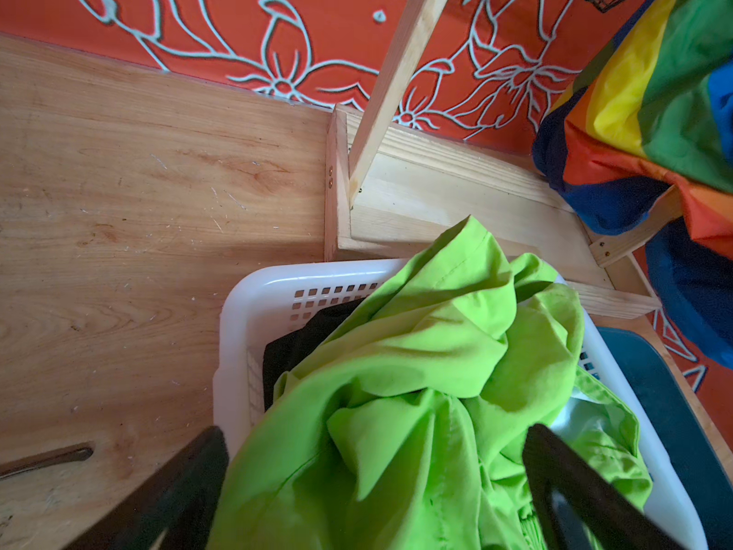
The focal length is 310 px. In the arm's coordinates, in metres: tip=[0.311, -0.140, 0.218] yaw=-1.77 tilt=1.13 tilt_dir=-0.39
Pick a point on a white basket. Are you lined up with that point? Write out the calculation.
White basket: pixel (271, 304)
Going straight down, the gripper lands at: (277, 479)
Error right in the picture ~ -0.034 m
Error up in the picture ~ 0.094 m
Picture right, in the arm's axes = (cos(yaw), sin(yaw)) = (cos(-1.77), sin(-1.77)) = (-0.198, -0.980)
Picture up, in the arm's axes = (-sin(yaw), cos(yaw)) = (0.980, -0.198)
Move = error right * picture right + error up * picture up = -0.034 * (-0.198, -0.980) + 0.094 * (0.980, -0.198) = (0.099, 0.015) m
New position = tip + move = (0.311, -0.140) + (0.099, 0.015) = (0.410, -0.125) m
Length of the move = sqrt(0.099**2 + 0.015**2) = 0.100 m
Lined up (within 0.02 m)? 0.100 >= 0.02, so no
